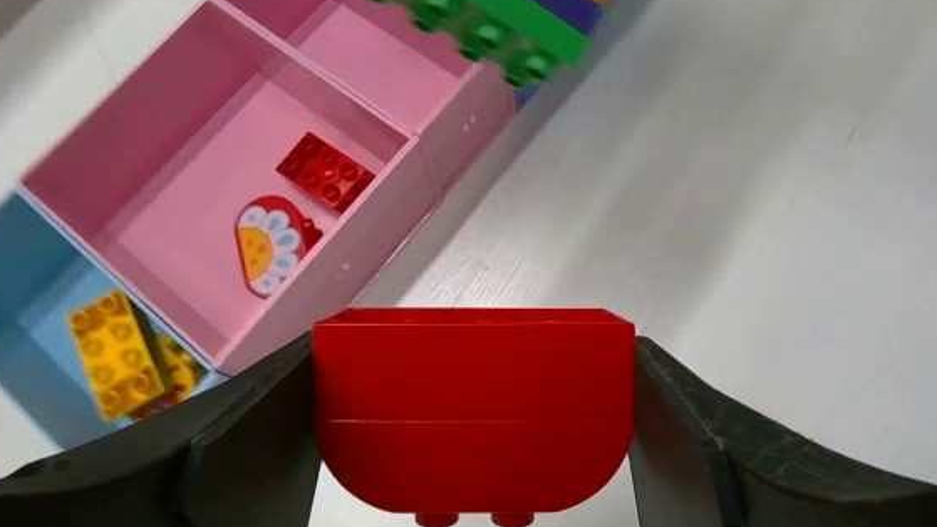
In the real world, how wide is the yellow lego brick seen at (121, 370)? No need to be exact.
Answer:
35 mm.
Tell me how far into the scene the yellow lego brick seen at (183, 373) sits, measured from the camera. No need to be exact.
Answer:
348 mm.
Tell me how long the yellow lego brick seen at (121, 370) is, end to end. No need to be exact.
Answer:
61 mm.
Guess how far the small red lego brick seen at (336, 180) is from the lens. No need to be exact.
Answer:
390 mm.
